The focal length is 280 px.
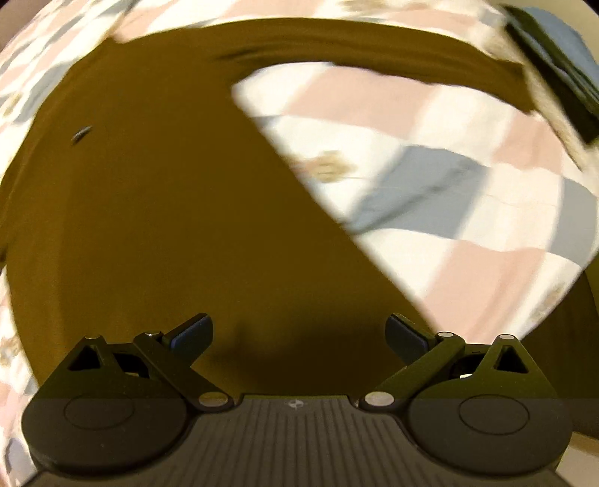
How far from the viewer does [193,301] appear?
22.4 centimetres

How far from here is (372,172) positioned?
252mm

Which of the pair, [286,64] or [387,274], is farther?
[286,64]

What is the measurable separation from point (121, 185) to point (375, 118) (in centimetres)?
27.4

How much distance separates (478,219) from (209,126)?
0.965ft

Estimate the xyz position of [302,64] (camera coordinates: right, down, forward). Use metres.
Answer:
(0.008, -0.222, 0.269)

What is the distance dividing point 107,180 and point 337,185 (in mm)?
240

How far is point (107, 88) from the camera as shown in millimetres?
267

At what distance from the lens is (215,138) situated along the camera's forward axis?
24.8 cm

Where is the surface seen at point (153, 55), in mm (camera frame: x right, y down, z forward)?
(-193, -275, 272)

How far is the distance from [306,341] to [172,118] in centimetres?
26.0

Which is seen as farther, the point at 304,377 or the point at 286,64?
the point at 286,64

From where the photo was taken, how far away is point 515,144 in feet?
0.901

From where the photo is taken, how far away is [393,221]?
250 mm

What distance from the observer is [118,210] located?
239mm

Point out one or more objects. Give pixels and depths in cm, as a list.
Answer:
- brown long-sleeved shirt [157, 210]: 23.8 cm

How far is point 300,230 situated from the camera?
0.766 feet
